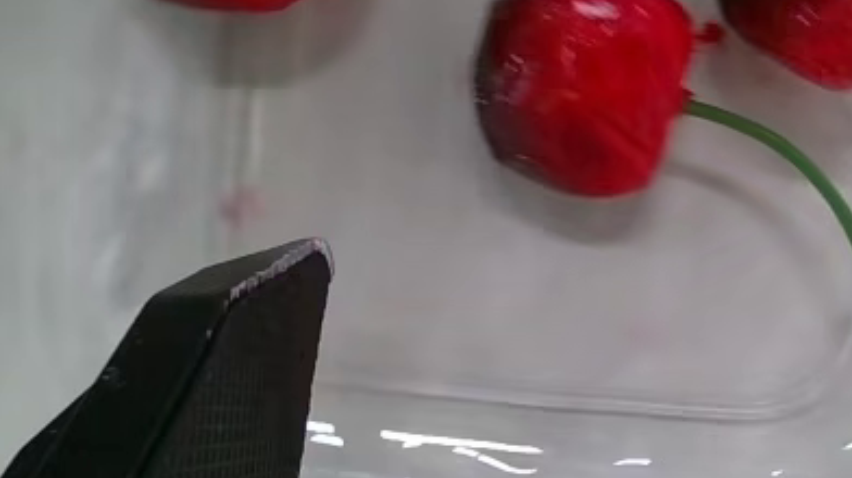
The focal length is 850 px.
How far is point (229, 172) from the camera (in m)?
0.13
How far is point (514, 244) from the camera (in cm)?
13.1
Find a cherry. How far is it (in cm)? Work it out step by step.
Pixel: (583, 53)
Endpoints: (479, 48), (683, 108)
Size in pixels = √((683 − 479)² + (108 − 48)²) = 213 px
True size ≈ 3.0 cm
Depth = focal length × true size ÷ size in pixels = 850 × 3.0 ÷ 213 = 12.0 cm
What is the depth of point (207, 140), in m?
0.13
